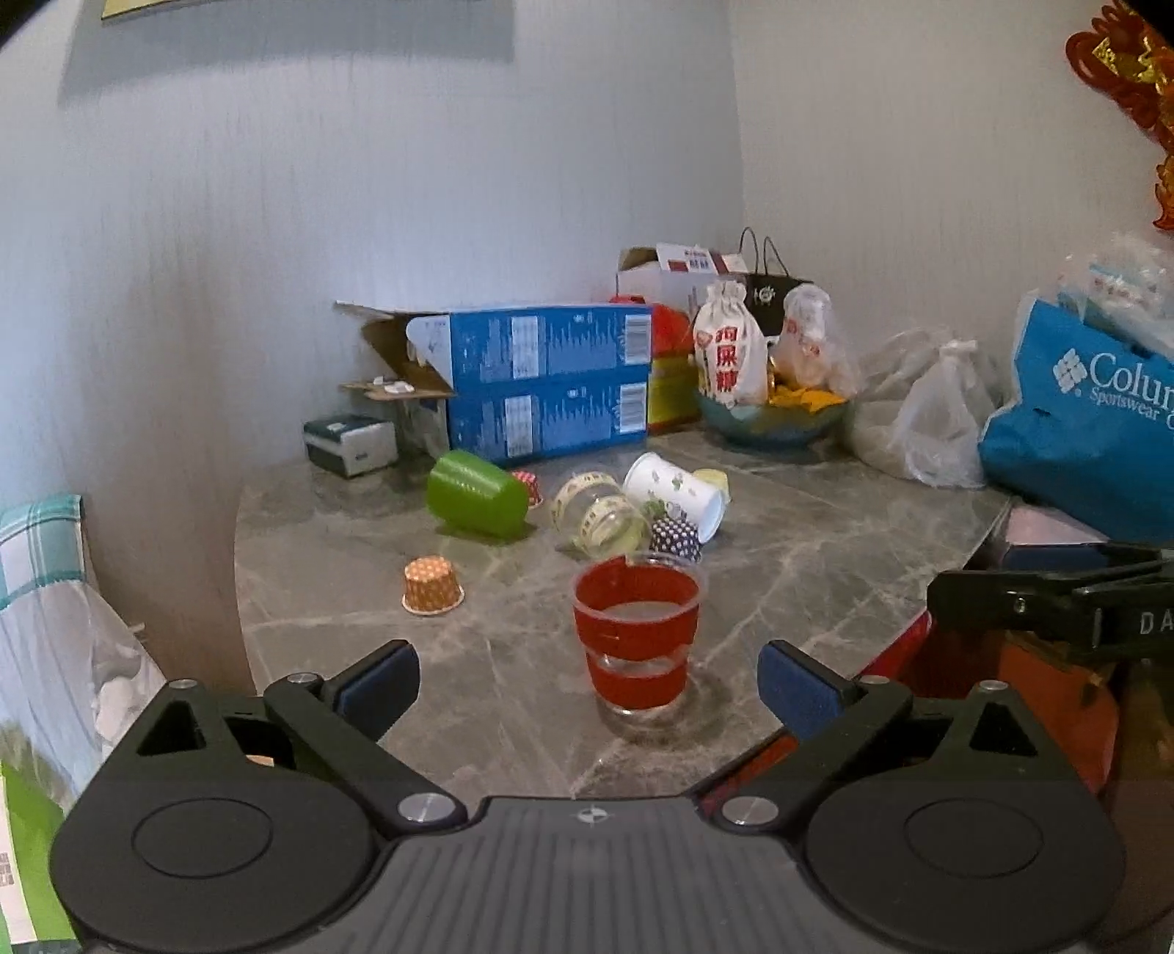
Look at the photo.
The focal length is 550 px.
The thing near (636, 637) from the green cup near (478, 495), distance, in centimeters?
26.5 cm

Of the two, the thing near (636, 637) and the grey marble table near (821, 565), which one is farther back?
The grey marble table

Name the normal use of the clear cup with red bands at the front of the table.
Holding drinks

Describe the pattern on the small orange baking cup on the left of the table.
It has a pattern of pale polka dots.

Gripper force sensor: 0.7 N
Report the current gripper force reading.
0.7 N

Can you measure the grey marble table near (821, 565) to the white paper cup near (676, 495), in centimeters?
14.1 cm

Across, is the green cup near (478, 495) bigger than 3 cm? (Y/N)
Y

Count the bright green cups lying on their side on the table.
There is one bright green cup lying on its side.

